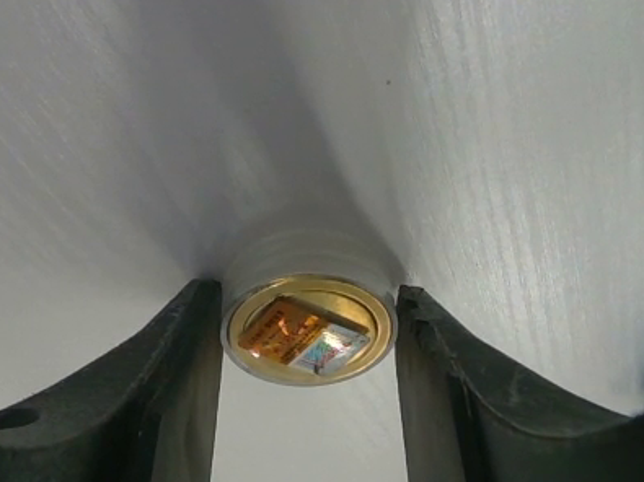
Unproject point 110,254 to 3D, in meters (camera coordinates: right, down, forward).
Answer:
(-0.046, 0.003, 0.139)

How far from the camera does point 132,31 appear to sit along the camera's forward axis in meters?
0.104

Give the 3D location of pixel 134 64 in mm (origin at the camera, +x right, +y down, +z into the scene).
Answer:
(-32, -30, 108)

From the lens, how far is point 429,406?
0.340ft

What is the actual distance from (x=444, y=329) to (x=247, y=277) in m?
0.045

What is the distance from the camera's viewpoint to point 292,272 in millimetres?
132

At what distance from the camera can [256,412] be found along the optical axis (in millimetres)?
187

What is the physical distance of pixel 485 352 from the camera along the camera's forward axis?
99mm

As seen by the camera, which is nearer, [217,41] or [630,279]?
[217,41]

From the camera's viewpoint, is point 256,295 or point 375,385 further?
point 375,385

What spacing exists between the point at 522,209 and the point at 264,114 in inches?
2.34

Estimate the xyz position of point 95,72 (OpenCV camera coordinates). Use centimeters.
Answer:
(-3.9, -2.9, 10.9)

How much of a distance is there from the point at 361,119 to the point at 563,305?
78 millimetres

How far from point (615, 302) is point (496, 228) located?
0.045m

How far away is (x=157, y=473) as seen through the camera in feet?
0.275

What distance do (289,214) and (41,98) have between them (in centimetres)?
5.2

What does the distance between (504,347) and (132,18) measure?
0.123 metres

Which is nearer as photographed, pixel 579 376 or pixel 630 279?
pixel 630 279

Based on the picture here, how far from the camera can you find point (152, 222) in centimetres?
13.3

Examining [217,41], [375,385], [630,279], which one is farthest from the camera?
[375,385]

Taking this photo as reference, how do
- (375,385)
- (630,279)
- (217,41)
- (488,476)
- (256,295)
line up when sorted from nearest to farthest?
1. (488,476)
2. (217,41)
3. (256,295)
4. (630,279)
5. (375,385)

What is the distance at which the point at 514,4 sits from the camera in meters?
0.104

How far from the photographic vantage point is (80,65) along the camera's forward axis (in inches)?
4.25
